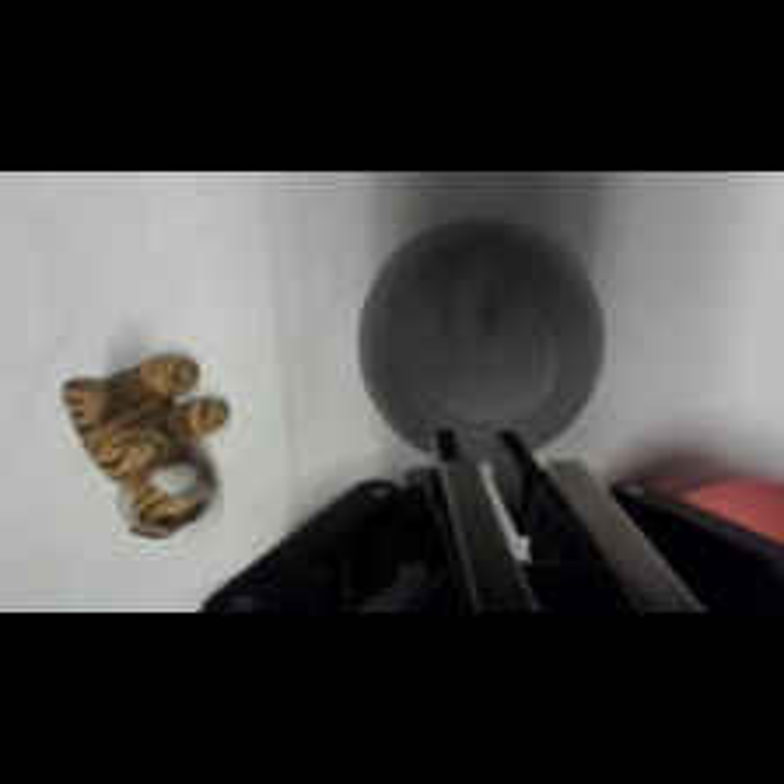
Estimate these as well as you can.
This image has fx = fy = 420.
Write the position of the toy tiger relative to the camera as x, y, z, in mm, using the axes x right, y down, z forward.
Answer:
(-189, 17, 300)
